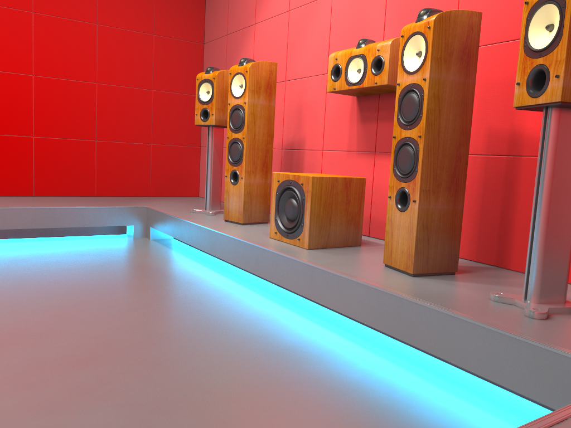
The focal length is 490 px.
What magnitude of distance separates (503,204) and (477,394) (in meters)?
0.99

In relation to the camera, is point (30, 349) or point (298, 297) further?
point (298, 297)

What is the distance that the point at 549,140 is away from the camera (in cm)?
152

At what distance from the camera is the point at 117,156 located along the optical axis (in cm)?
452

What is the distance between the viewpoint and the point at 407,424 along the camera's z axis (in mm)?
1319

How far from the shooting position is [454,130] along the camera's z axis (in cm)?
194

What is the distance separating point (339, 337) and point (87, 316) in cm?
103

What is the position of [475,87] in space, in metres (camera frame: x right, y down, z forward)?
(0.89, -0.59, 2.31)

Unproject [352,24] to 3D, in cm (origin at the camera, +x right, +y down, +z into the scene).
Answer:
(41, -116, 303)

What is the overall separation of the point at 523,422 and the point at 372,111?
193cm

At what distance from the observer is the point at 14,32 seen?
3951mm

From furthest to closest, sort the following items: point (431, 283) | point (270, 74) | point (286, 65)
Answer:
point (286, 65), point (270, 74), point (431, 283)

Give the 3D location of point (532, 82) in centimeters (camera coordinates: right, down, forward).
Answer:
(77, -41, 154)

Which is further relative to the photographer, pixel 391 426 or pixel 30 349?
pixel 30 349

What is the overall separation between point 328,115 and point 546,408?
2212 millimetres

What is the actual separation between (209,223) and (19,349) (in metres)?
1.57

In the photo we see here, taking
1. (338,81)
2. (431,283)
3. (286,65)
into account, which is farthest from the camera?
(286,65)

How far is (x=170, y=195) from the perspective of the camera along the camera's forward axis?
4838 millimetres

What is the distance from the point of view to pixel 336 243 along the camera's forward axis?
2505mm

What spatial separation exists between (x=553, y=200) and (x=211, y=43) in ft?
12.6

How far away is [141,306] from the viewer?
86.3 inches

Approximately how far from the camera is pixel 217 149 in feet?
11.9
